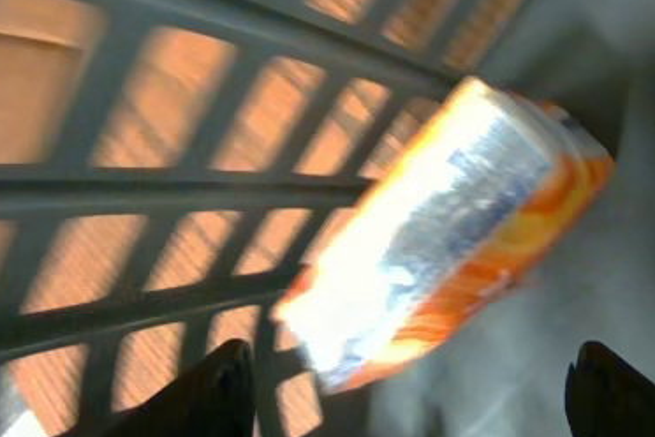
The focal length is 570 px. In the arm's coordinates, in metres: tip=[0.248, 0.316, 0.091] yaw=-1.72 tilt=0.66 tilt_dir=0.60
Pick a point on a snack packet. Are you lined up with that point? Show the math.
Snack packet: pixel (460, 233)
Where the gripper would land, going straight down: (519, 300)
Gap right in the image ≈ 0.007 m, ignoring height (the point only appears left of the landing spot because of the viewpoint)
Gap up in the image ≈ 0.023 m
Image right, in the arm's axes = (cos(yaw), sin(yaw)) = (cos(-1.72), sin(-1.72)) = (-0.149, -0.989)
Image up, in the arm's axes = (-sin(yaw), cos(yaw)) = (0.989, -0.149)
Move = gap right × image right + gap up × image up = 0.007 × (-0.149, -0.989) + 0.023 × (0.989, -0.149) = (0.022, -0.010) m
New position = tip + move = (0.248, 0.316) + (0.022, -0.010) = (0.270, 0.306) m
Distance to move = √(0.022² + (-0.010)²) = 0.024 m
Lined up (within 0.02 m)? 0.024 ≥ 0.02, so no
